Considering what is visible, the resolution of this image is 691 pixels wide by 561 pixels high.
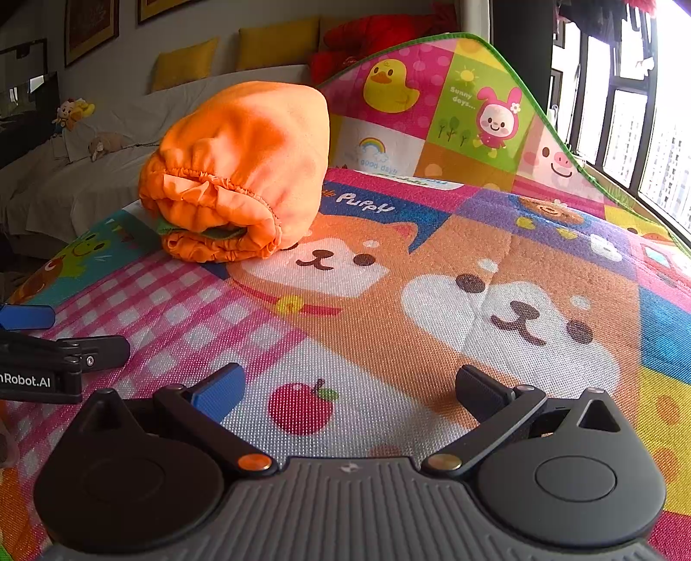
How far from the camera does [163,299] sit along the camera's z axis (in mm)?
204

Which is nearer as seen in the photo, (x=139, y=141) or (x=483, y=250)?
(x=483, y=250)

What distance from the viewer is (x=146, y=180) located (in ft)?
0.63

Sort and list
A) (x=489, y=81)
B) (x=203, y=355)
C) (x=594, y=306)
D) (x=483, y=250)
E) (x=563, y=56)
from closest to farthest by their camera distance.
(x=203, y=355) < (x=594, y=306) < (x=483, y=250) < (x=489, y=81) < (x=563, y=56)

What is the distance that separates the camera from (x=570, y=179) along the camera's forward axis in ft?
1.67

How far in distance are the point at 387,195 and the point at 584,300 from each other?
0.735 ft

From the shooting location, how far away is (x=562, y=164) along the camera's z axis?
51.5 cm

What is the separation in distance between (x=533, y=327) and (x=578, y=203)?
0.47 meters

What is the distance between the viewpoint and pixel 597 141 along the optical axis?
7.610ft

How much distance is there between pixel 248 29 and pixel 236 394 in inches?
66.12

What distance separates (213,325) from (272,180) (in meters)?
0.10

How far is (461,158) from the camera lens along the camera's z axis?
22.31 inches

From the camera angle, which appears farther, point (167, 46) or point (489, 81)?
point (167, 46)

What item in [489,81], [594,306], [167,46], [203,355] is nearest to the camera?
[203,355]

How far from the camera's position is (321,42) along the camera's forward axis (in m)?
1.09

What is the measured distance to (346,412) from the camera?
0.14 meters

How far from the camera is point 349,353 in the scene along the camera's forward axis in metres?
0.17

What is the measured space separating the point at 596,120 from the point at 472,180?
3.26 m

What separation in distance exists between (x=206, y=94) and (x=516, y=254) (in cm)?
151.6

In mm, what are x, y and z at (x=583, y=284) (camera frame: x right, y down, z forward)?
(188, -6, 210)

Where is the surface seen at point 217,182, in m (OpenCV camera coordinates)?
(-0.089, -0.074, 0.195)

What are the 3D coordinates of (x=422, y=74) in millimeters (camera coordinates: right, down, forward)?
(140, -418, 507)

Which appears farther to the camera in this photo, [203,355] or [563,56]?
[563,56]
